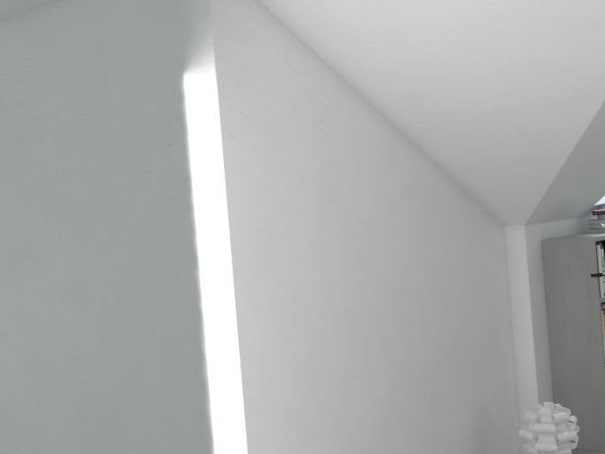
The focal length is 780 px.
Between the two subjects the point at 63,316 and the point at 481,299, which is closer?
the point at 63,316

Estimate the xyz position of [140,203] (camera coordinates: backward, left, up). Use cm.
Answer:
(-306, 63, 9)

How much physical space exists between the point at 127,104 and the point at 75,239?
64 cm

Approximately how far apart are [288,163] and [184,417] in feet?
3.48

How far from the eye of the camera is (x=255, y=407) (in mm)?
2863

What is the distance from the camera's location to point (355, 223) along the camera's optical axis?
348cm

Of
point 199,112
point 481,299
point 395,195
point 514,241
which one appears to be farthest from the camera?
point 514,241

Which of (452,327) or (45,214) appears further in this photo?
(452,327)

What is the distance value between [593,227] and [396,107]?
7.87 ft

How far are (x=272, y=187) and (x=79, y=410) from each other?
1296 mm

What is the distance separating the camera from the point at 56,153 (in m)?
3.35

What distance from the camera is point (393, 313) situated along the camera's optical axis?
3.71 meters

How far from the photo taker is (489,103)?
3461 mm

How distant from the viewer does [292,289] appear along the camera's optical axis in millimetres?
3084

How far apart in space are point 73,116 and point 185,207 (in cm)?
73

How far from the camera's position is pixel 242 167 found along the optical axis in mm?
2881

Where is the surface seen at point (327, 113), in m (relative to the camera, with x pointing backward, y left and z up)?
(-3.35, -0.11, 0.49)

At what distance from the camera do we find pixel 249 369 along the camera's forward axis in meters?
2.85

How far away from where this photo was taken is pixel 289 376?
3.03 meters

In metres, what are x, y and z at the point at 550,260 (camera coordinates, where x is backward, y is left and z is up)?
(-5.02, -1.62, -0.22)

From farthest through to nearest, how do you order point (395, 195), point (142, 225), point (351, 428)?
point (395, 195) → point (351, 428) → point (142, 225)

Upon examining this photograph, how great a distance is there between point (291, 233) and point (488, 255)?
1.97 m
